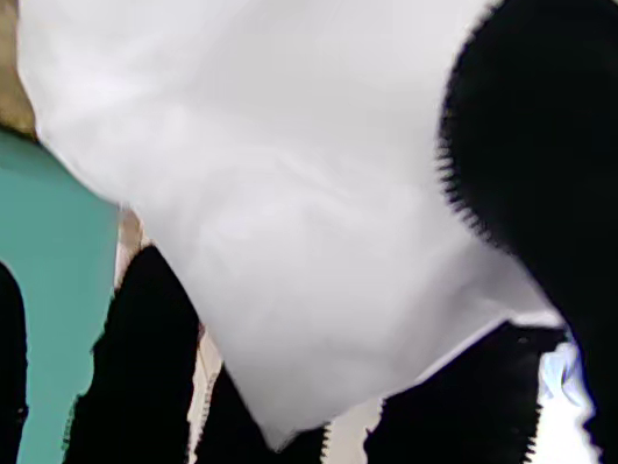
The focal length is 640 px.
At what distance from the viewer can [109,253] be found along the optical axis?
0.981 feet

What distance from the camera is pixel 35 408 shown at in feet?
0.825

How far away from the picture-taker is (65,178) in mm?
273

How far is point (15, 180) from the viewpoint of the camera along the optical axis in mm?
250
